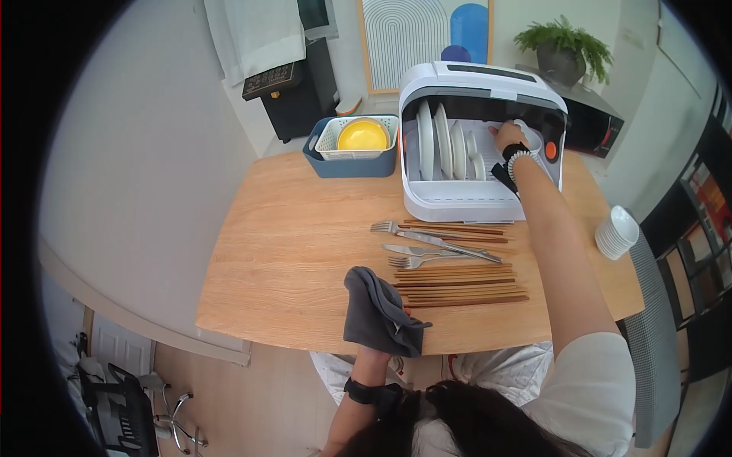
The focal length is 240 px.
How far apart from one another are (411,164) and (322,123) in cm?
29.8

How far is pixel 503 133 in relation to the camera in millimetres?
433

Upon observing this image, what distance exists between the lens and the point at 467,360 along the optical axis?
2.605 ft

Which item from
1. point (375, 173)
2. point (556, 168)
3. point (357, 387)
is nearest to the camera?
point (357, 387)

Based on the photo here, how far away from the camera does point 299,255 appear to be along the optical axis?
495 millimetres

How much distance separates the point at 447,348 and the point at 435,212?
271 millimetres

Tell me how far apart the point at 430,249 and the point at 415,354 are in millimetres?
213

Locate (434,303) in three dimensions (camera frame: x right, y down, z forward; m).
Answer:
(0.065, 0.108, 0.415)

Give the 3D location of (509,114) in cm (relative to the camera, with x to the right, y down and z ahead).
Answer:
(31.8, -37.5, 54.3)

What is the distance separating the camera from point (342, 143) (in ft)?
1.903

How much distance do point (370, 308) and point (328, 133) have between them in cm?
49.4

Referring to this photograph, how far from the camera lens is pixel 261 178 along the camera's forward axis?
626mm

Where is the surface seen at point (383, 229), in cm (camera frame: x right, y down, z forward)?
(-3.3, -3.4, 51.2)

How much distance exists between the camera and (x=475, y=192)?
1.624 feet

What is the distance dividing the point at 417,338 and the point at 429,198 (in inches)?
11.33

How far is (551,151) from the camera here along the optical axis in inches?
17.31

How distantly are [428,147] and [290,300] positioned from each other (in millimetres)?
405

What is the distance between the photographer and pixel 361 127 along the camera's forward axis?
0.567 m

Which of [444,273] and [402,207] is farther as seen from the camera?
[402,207]

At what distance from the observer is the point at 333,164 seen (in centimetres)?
56.6

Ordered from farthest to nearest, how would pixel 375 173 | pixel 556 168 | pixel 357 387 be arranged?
pixel 375 173
pixel 556 168
pixel 357 387

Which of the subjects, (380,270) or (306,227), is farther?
(306,227)

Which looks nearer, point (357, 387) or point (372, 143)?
point (357, 387)
